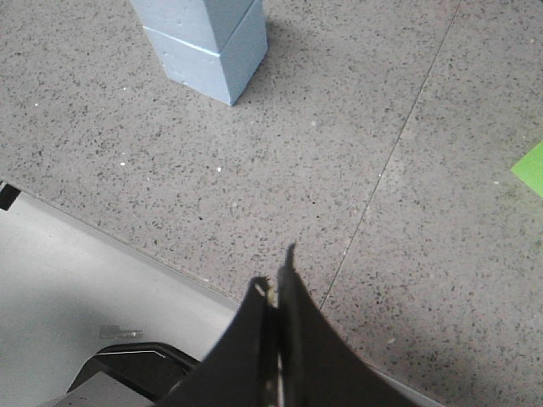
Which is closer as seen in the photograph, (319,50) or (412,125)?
(412,125)

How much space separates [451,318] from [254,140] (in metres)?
0.18

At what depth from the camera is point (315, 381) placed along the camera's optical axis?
0.07 metres

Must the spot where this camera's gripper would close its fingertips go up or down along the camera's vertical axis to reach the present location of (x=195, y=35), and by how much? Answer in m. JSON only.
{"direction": "up", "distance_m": 0.132}

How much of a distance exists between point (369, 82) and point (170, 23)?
0.15 metres

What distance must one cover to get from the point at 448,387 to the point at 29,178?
12.65 inches

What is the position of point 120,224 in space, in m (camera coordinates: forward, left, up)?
(0.300, 0.107, -0.022)

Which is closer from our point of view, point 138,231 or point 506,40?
point 138,231

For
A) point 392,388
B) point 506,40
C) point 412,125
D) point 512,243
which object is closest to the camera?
point 392,388

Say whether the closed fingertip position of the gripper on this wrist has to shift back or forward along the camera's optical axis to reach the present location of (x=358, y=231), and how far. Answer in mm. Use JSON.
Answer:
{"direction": "forward", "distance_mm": 171}

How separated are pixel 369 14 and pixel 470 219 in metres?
0.19

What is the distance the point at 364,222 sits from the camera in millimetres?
289

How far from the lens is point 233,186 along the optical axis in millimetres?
305

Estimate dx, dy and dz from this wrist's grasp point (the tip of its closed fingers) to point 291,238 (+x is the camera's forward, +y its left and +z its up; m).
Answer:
(0.172, -0.013, 0.001)

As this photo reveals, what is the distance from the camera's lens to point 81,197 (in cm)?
31.0

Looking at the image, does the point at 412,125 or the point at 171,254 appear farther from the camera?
the point at 412,125

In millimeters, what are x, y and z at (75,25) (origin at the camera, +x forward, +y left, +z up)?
(367, 168, 146)

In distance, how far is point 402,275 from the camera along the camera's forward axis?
0.902ft

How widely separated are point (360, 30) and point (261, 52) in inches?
3.35

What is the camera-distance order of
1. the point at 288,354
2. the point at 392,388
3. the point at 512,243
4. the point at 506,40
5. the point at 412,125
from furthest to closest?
1. the point at 506,40
2. the point at 412,125
3. the point at 512,243
4. the point at 288,354
5. the point at 392,388

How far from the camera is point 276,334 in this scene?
0.314 ft

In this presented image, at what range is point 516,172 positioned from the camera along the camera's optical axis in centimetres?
29.3

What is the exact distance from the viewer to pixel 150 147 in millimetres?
321

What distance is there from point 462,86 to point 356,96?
8.0cm

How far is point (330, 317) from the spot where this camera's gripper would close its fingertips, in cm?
16.4

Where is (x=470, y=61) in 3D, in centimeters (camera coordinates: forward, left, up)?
(32.9, -15.7, 10.3)

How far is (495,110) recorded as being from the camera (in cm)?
31.3
